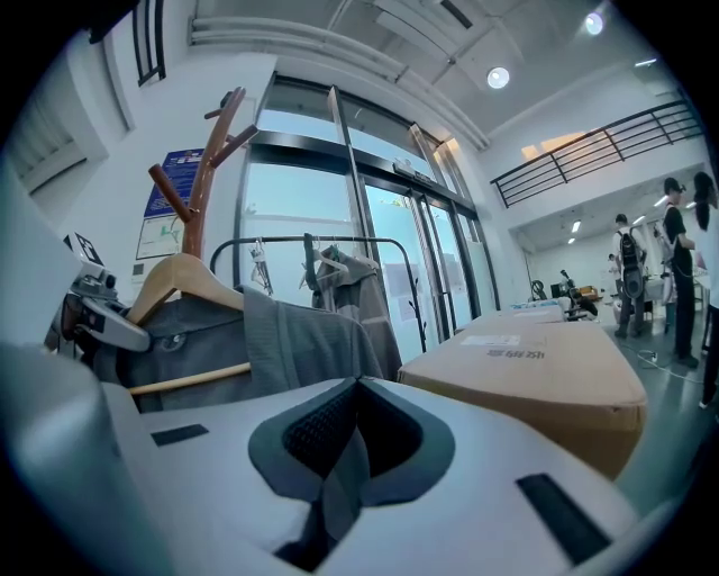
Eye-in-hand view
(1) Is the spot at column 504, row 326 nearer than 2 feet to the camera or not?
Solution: yes
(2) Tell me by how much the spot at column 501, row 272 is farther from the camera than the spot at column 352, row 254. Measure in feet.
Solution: 5.8 feet
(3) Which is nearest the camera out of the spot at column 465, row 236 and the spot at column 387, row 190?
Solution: the spot at column 387, row 190
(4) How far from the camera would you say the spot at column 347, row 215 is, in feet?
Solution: 4.5 feet
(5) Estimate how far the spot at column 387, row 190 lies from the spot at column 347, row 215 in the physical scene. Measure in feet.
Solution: 2.1 feet
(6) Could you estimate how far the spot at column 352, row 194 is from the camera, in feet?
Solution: 4.5 feet
